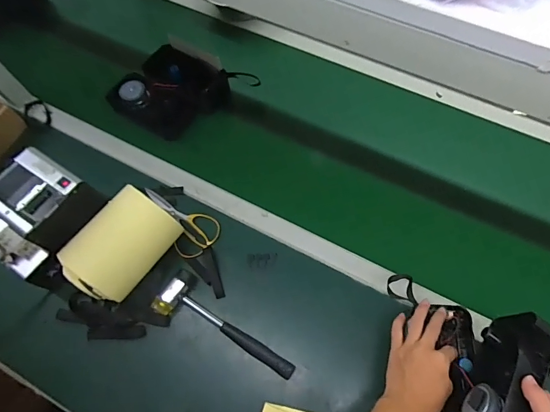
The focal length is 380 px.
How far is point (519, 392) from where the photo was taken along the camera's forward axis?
0.414m

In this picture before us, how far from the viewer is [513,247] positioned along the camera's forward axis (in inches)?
23.54

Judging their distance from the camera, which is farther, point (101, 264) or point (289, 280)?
point (289, 280)

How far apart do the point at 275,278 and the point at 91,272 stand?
0.286 metres

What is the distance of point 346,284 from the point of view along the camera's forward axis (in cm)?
65.5

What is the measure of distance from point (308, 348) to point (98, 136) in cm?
60.3

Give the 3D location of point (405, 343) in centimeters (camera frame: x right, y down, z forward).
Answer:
(18.1, 19.1, 51.8)

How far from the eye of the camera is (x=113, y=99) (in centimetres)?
82.1

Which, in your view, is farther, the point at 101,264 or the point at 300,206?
the point at 300,206

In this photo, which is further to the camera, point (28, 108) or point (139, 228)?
point (28, 108)

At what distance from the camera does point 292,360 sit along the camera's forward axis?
2.032 feet

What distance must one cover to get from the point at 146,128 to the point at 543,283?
31.13 inches

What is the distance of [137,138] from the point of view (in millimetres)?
828

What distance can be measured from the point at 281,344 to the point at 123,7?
103.0 cm

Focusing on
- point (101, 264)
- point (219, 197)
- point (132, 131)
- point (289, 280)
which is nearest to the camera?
point (101, 264)

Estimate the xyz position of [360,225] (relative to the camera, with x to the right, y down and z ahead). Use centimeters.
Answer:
(15.7, 3.6, 68.9)

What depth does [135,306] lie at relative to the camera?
2.196 feet

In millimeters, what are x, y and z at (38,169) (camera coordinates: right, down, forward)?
(-369, -58, 633)

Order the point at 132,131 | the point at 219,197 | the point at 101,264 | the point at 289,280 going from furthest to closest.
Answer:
the point at 132,131, the point at 219,197, the point at 289,280, the point at 101,264

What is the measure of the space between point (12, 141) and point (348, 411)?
0.821m

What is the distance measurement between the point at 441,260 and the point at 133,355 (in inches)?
21.17

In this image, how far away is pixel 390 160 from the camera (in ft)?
2.400

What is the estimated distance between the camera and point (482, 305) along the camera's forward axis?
0.610 metres
